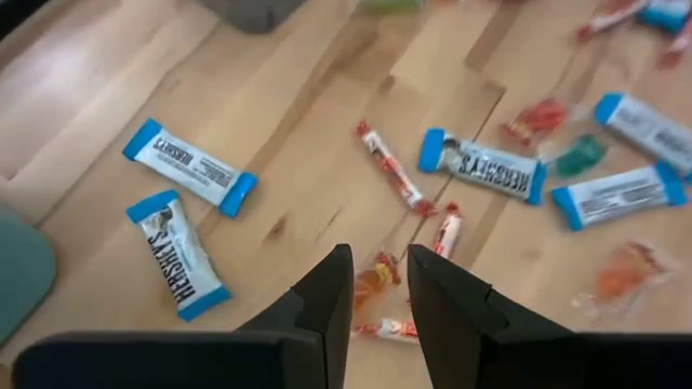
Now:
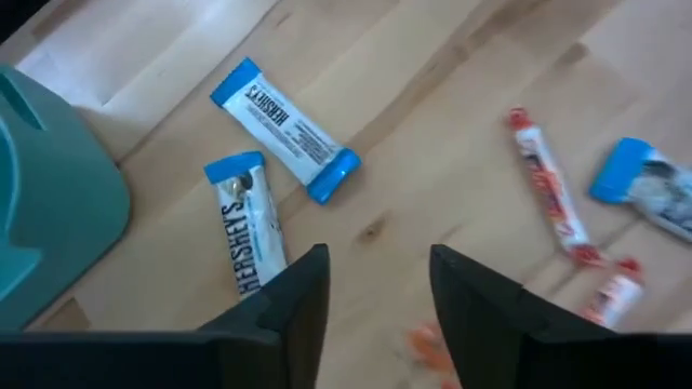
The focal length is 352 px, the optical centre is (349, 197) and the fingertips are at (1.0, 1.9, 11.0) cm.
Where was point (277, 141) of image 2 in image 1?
[187, 176]
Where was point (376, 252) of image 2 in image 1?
[283, 244]
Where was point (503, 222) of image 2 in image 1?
[369, 199]
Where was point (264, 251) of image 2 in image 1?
[192, 263]
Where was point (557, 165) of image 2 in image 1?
[392, 153]
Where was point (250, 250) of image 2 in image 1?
[180, 265]
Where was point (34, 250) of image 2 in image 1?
out of view
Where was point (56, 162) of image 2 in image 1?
out of view
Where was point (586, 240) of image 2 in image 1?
[422, 197]
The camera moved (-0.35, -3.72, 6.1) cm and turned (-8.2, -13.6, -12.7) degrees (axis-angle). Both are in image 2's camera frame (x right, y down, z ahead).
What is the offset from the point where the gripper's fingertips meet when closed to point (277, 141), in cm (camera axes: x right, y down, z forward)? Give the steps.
Same point in image 1: (187, 176)
Lens distortion: small
Corrected for the turn = (187, 176) rotated by (8.2, 13.6, 12.7) degrees = (290, 104)
Shift in y = 104 - 141 = -37 px
Pixels from centre = 104 - 197 = -93 px
Depth = (focal length * move down - pixels from centre * move ahead) / shift = (352 * (-3.72) - (-93) * 6.1) / (-37) = (-1309.44 - (-567.3)) / (-37) = -742.14 / (-37) = 20.1 cm
Right of the camera = (x - centre x) * depth / focal length = (277 - 349) * 20.1 / 352 = -4.1 cm
Down from the camera = (y - centre y) * depth / focal length = (141 - 197) * 20.1 / 352 = -3.2 cm
From the fingertips = (right, down, depth) - fingertips = (-4.1, -3.2, 20.1) - (1.0, 1.9, 11.0) = (-5.1, -5.1, 9.1) cm
Between the fingers? no
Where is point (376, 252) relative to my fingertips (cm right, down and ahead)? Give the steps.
Same point in image 1: (283, 244)
Lens distortion: small
Corrected for the turn = (283, 244) rotated by (8.2, 13.6, 12.7) degrees = (364, 187)
Shift in y = 187 - 252 = -65 px
Pixels from centre = 187 - 197 = -10 px
Depth = (focal length * move down - pixels from centre * move ahead) / shift = (352 * (-3.72) - (-10) * 6.1) / (-65) = (-1309.44 - (-61)) / (-65) = -1248.44 / (-65) = 19.2 cm
Right of the camera = (x - centre x) * depth / focal length = (376 - 349) * 19.2 / 352 = 1.5 cm
Down from the camera = (y - centre y) * depth / focal length = (252 - 197) * 19.2 / 352 = 3.0 cm
From the fingertips = (right, down, depth) - fingertips = (1.5, 3.0, 19.2) - (1.0, 1.9, 11.0) = (0.5, 1.1, 8.2) cm
Between the fingers? no
